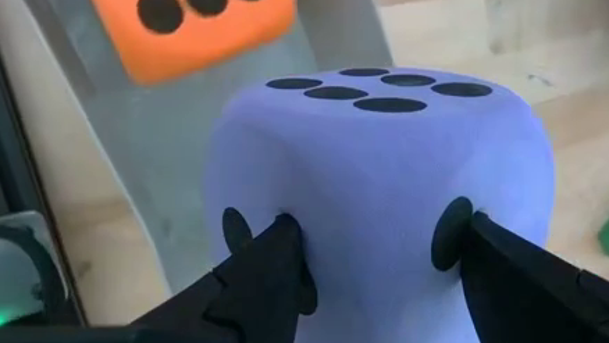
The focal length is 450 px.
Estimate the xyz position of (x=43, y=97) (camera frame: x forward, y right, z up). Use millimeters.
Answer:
(238, -134, 38)

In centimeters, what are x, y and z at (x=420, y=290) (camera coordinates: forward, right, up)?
(9.3, 2.4, -2.5)

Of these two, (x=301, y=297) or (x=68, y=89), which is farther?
(x=68, y=89)

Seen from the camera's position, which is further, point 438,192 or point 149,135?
point 149,135

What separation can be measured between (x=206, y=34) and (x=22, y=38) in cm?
11.7

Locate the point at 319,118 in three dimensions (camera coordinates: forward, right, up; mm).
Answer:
(97, 3, 11)

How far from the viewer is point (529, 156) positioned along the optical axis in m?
0.11

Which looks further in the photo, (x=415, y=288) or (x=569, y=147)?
(x=569, y=147)

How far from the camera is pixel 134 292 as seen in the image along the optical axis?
267 millimetres

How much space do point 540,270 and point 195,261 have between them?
230mm

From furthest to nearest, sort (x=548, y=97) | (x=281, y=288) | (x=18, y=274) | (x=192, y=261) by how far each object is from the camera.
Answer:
(x=548, y=97)
(x=192, y=261)
(x=18, y=274)
(x=281, y=288)

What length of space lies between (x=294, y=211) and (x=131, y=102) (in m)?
0.18

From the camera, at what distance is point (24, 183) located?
227 mm

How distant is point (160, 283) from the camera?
27.2cm

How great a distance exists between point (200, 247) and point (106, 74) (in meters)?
0.11

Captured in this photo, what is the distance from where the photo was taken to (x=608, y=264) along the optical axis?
1.387 ft

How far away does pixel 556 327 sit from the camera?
0.06m

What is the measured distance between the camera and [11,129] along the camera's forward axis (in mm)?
224

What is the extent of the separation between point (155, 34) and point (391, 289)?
0.13 metres

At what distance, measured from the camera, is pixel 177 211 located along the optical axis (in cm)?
26.4

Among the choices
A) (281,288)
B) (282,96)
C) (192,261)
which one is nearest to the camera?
(281,288)

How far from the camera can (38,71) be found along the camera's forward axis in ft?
0.77

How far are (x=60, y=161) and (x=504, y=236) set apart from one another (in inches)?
9.10
